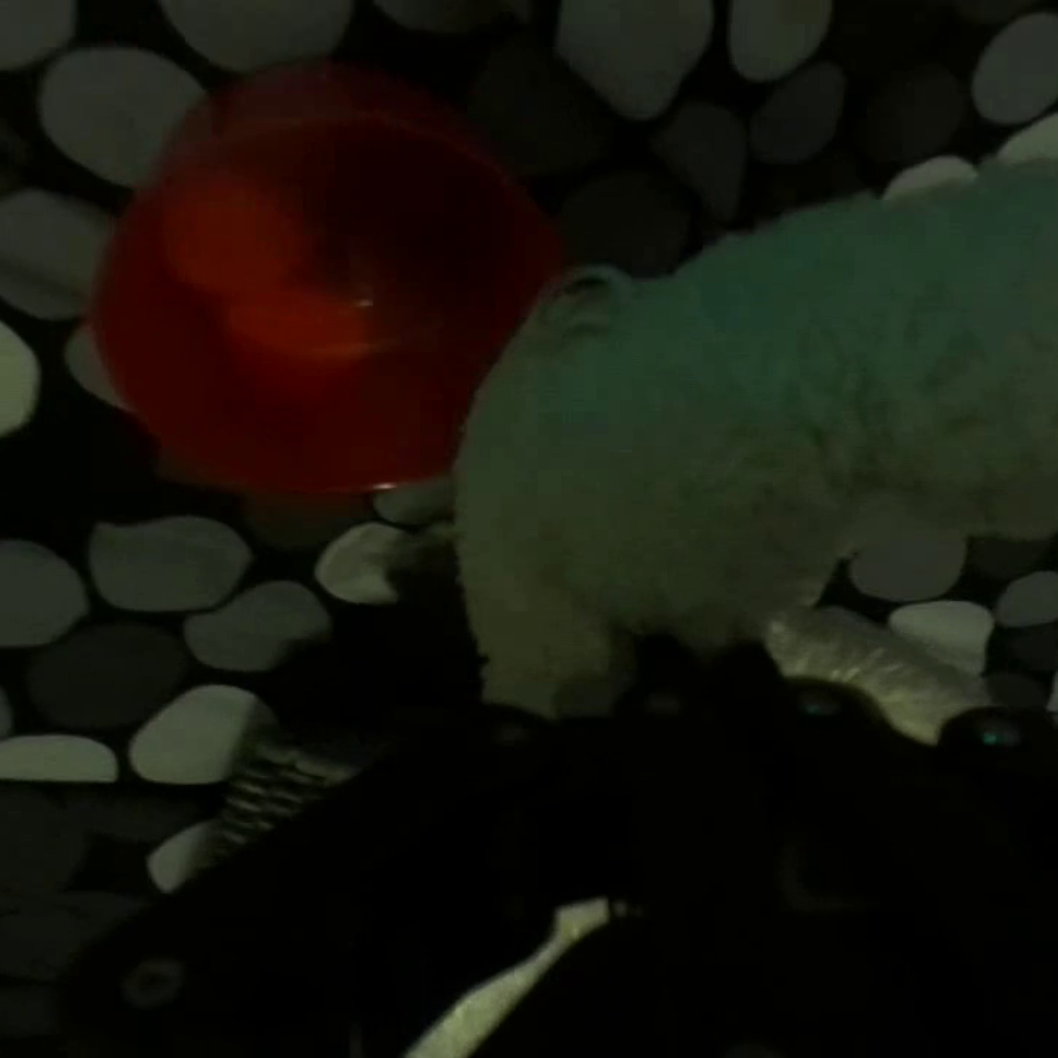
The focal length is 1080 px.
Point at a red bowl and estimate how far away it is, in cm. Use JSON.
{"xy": [332, 252], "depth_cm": 30.2}
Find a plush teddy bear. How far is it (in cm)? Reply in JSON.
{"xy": [725, 465], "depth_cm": 14.0}
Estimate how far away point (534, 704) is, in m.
0.161
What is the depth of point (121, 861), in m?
0.478
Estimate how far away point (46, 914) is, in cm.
49.3
